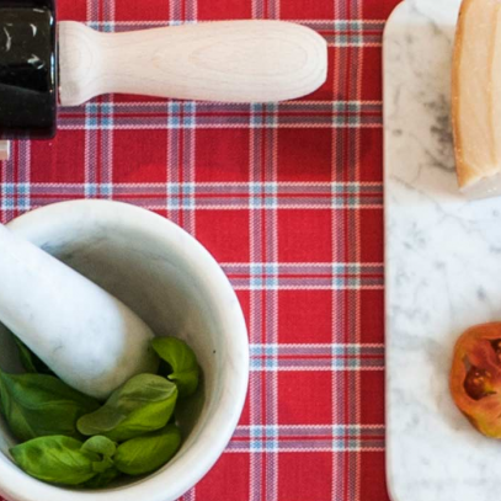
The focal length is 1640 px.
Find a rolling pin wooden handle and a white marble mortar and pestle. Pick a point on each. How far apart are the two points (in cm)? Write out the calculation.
Rolling pin wooden handle: pixel (193, 60), depth ≈ 70.3 cm
White marble mortar and pestle: pixel (83, 336), depth ≈ 67.3 cm
Difference across the image ≈ 12.9 cm
Depth difference = 70.3 - 67.3 = 3.0 cm
Total distance = sqrt(difference across the image^2 + depth difference^2) = sqrt(12.9^2 + 3.0^2) = 13.2 cm
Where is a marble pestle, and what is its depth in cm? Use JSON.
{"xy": [41, 302], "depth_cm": 65.2}
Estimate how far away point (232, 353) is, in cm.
66.0
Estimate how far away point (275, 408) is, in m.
0.751
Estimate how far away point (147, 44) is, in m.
0.706
